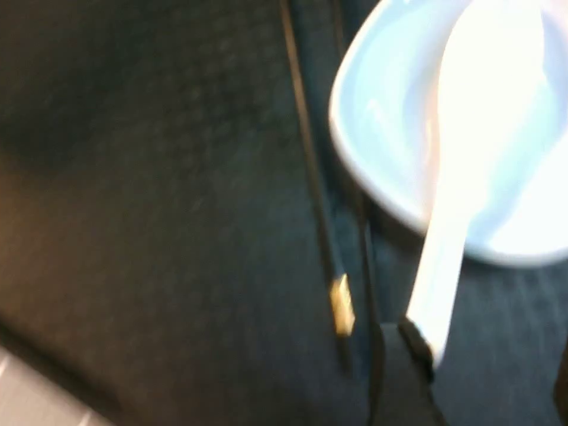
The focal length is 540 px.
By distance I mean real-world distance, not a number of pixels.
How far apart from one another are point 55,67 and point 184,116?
0.084 meters

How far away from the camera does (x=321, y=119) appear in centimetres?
28.0

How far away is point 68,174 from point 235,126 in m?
0.094

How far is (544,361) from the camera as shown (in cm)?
23.8

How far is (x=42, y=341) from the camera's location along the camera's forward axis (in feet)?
0.879

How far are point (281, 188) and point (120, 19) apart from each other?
140mm

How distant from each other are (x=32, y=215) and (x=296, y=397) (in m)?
0.167

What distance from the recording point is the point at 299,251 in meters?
0.264

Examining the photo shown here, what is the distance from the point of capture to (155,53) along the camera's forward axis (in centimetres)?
30.3

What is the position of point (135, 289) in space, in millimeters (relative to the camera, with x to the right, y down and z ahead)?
(-74, 38, 269)

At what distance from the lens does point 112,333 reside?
0.868 feet

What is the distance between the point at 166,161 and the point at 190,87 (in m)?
0.044

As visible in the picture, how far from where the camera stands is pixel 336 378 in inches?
9.70

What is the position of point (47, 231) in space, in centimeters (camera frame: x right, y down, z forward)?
(-12.4, 1.0, 28.3)

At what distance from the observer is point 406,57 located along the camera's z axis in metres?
0.261

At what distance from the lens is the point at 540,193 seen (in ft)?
0.771

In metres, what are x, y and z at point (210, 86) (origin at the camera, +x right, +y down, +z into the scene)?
(-0.040, -0.069, 0.294)

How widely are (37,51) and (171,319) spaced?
0.176m
